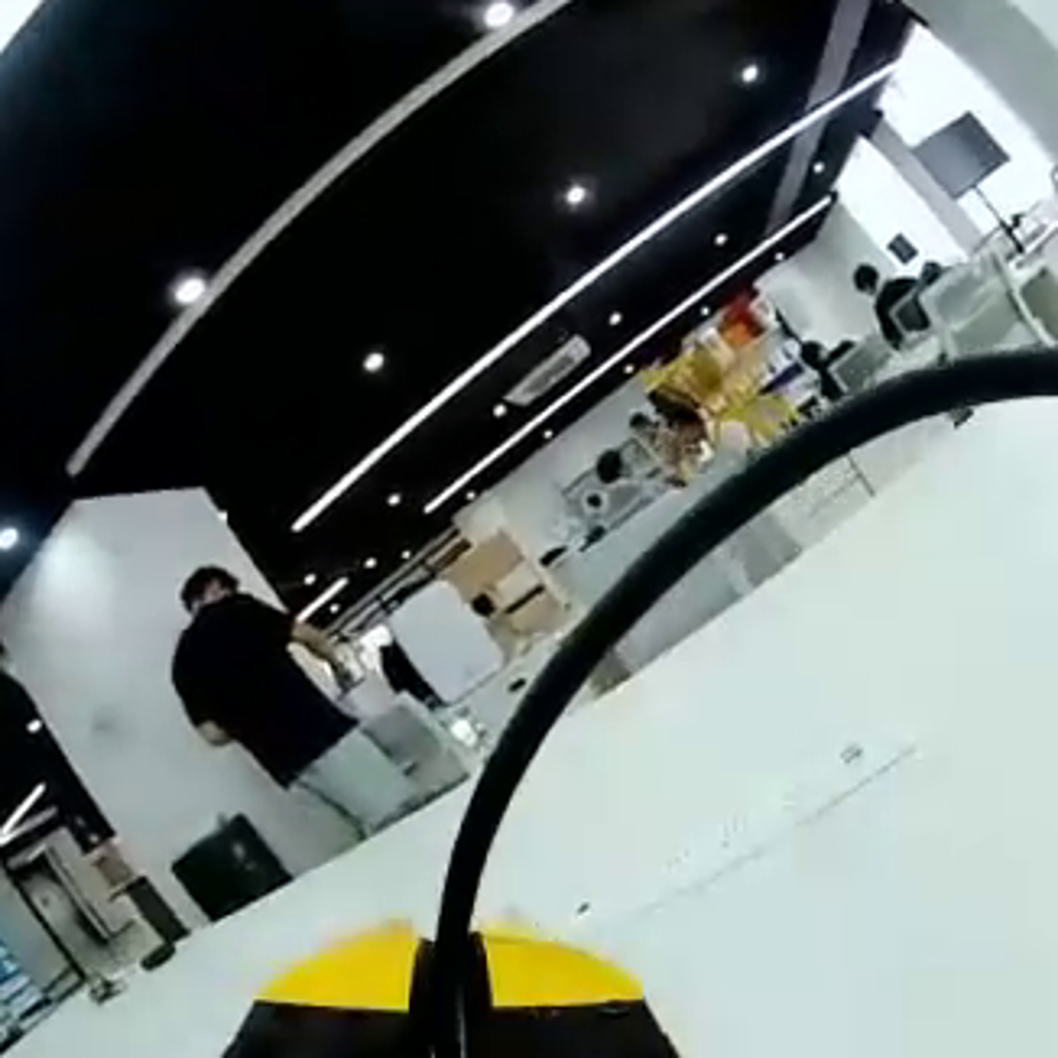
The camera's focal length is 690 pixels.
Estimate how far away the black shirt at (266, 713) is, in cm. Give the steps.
Actual size ≈ 67.2 cm
Edges: (205, 609), (301, 771)
Size in the image = √((301 - 205)² + (771 - 609)²) = 188 px
Depth = focal length × actual size / size in the image = 690 × 67.2 / 188 = 246.6 cm
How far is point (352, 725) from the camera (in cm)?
242.1
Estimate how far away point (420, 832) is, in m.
0.959
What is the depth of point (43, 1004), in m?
5.074
